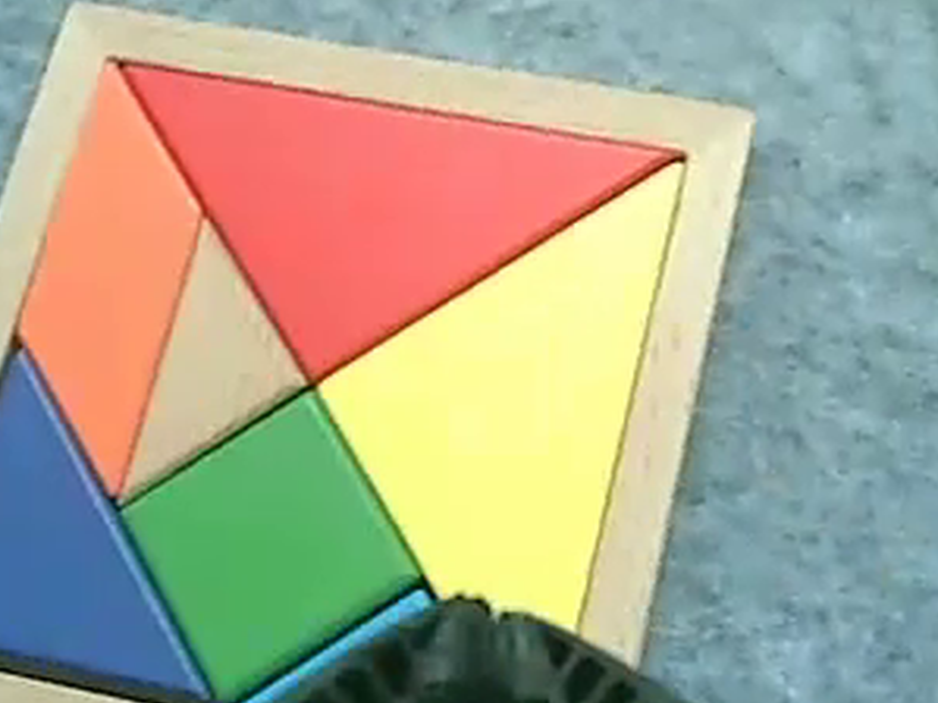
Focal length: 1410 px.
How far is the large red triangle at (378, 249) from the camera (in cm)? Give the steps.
Physical size ≈ 4.2 cm
Edge pixels: (362, 351), (402, 107)
Apparent size = √((402 − 362)² + (351 − 107)²) = 247 px
Depth = focal length × physical size / apparent size = 1410 × 4.2 / 247 = 24.0 cm
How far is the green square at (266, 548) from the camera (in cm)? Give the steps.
Physical size ≈ 3.4 cm
Edge pixels: (171, 605), (368, 487)
Apparent size = √((368 − 171)² + (605 − 487)²) = 230 px
Depth = focal length × physical size / apparent size = 1410 × 3.4 / 230 = 20.8 cm
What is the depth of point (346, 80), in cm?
23.5
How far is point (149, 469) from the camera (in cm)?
21.9
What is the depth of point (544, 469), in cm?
21.4
